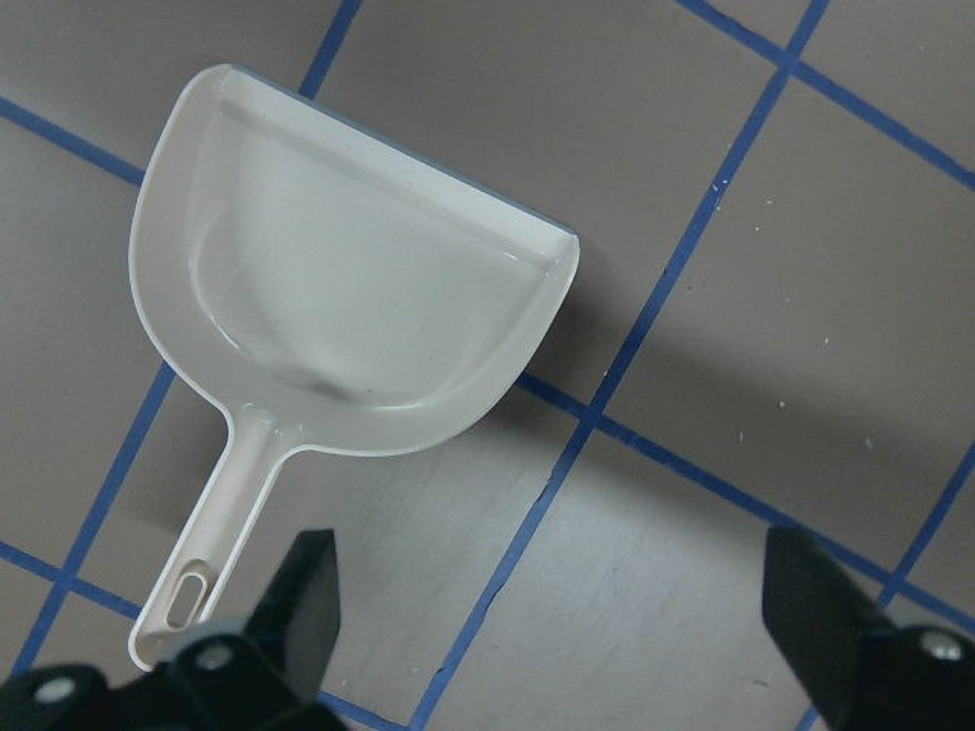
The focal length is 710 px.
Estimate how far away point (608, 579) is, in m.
0.455
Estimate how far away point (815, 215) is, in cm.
43.4
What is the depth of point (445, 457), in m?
0.437
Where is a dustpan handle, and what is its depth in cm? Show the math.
Pixel: (188, 590)
Edge pixels: (183, 531), (237, 557)
Size in the image = √((237 − 183)² + (557 − 531)²) = 60 px
Physical size ≈ 2.9 cm
Depth = focal length × physical size ÷ size in the image = 710 × 2.9 ÷ 60 = 34.3 cm
